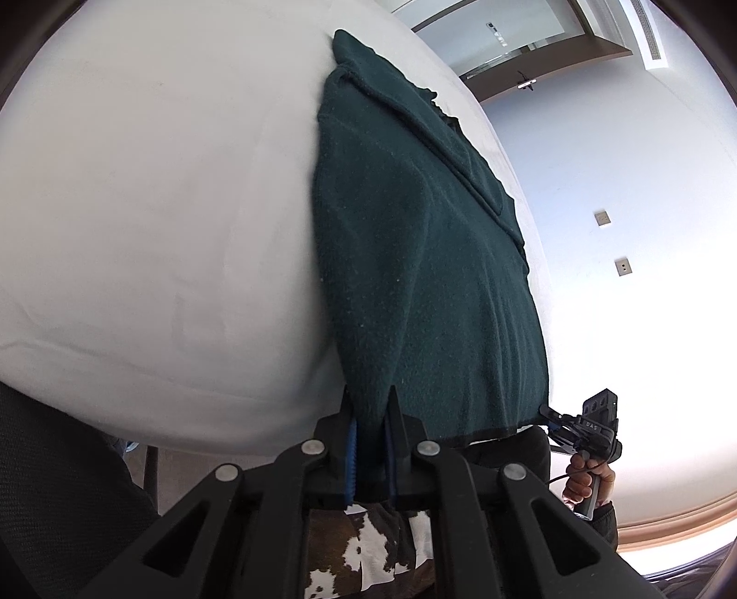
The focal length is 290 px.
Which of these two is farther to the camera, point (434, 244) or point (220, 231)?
point (434, 244)

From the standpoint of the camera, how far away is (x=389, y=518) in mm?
193

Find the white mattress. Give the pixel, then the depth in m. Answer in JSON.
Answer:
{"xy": [160, 183], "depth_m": 0.085}

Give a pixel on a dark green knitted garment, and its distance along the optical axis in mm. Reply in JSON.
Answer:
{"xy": [414, 257], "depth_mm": 166}

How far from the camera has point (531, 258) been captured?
56.0 centimetres

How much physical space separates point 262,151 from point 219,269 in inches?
2.86

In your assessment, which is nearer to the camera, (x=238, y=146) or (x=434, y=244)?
(x=238, y=146)

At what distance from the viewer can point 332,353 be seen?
0.424 ft

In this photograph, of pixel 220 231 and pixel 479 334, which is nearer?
pixel 220 231

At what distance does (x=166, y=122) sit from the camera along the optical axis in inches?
3.49

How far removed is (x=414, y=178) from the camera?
0.20 metres

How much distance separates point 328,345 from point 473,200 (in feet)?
1.01

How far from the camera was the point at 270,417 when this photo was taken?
0.325ft

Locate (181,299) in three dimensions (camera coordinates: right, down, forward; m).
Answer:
(-0.066, -0.001, 0.085)

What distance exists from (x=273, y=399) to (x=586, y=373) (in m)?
1.52

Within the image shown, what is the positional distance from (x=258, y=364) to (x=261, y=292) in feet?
0.10

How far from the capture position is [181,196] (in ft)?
0.30

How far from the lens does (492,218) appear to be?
385 mm

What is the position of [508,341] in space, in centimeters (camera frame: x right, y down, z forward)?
(14.9, 4.2, 27.4)
